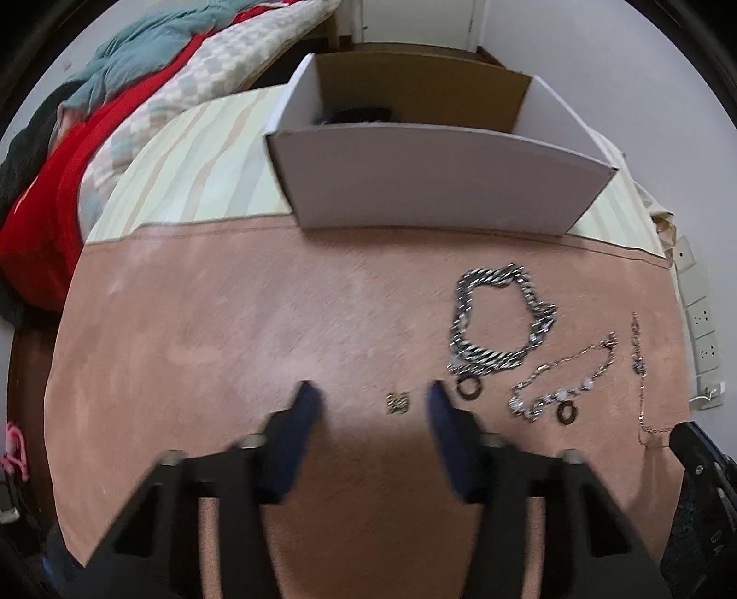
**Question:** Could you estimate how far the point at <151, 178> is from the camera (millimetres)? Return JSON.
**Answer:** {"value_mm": 187}

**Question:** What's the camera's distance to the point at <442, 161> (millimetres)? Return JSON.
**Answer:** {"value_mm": 109}

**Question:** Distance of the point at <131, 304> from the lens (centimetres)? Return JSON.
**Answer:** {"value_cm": 14.0}

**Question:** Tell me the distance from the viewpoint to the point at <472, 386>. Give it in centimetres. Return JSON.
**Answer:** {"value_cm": 12.5}

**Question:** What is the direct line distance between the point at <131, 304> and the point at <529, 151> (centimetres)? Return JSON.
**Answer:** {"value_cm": 24.6}

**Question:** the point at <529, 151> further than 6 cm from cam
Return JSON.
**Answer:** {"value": true}

